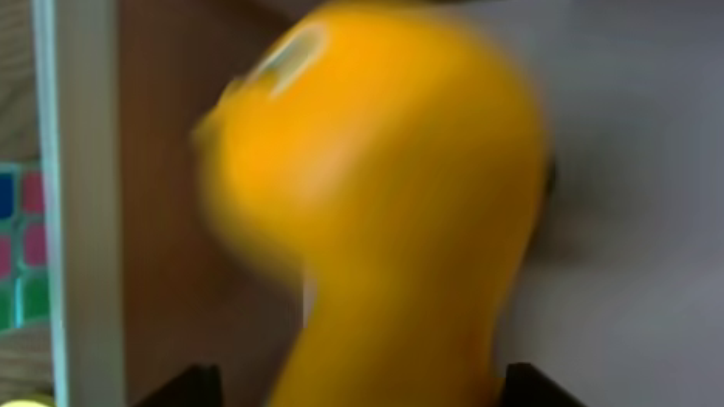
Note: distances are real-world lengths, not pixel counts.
As the crow flies, pixel <336, 101> to pixel <67, 150> is 5 cm.
As the crow flies, pixel <406, 273> to pixel <460, 254> is 1 cm.
As the crow flies, pixel <466, 175> to pixel <208, 11> is 8 cm.
As the crow flies, pixel <656, 106> to the blurred orange toy @ <389, 195> is 9 cm.
The z-distance from the camera to pixel <67, 150> is 9 cm.
